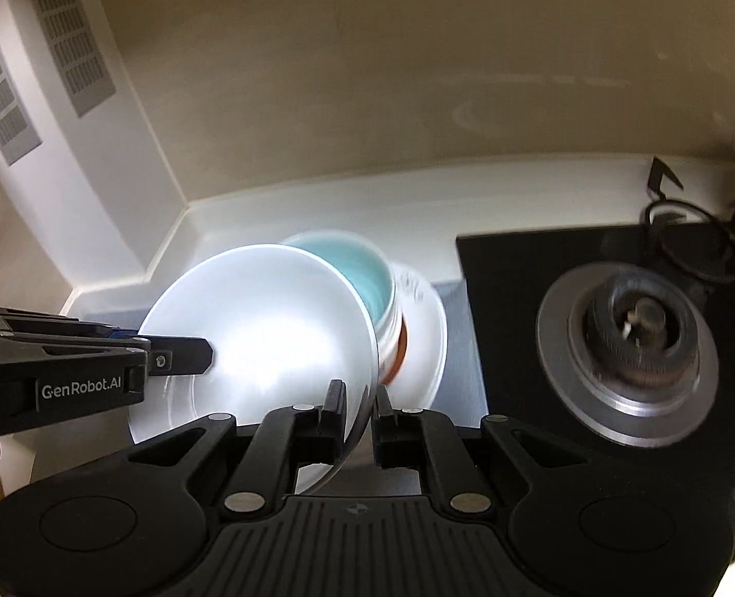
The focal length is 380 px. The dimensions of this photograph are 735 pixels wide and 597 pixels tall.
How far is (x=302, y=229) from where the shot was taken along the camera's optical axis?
0.497 metres

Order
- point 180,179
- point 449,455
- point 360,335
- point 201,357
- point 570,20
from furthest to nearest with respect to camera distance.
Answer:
point 180,179
point 570,20
point 201,357
point 360,335
point 449,455

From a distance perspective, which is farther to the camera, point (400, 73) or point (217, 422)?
point (400, 73)

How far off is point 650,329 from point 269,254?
0.990ft

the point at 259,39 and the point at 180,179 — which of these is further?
the point at 180,179

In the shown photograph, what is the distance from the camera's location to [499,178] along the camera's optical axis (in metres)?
0.452

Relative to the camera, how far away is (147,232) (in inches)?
16.29

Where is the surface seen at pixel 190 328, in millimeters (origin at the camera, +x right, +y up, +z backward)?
(-82, -14, -165)

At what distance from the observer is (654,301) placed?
0.901 feet

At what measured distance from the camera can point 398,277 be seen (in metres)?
0.360

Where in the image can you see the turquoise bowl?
(362,276)

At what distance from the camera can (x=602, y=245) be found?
38.3 cm

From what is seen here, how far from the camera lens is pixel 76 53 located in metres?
0.258

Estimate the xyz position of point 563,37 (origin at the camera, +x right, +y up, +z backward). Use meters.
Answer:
(0.225, 0.296, -0.320)

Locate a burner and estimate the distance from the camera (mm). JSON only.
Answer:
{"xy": [634, 337], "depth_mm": 265}

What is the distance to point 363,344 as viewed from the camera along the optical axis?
136 mm

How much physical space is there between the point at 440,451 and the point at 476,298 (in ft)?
1.008

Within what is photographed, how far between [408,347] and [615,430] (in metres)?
0.188

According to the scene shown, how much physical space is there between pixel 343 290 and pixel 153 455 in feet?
0.290
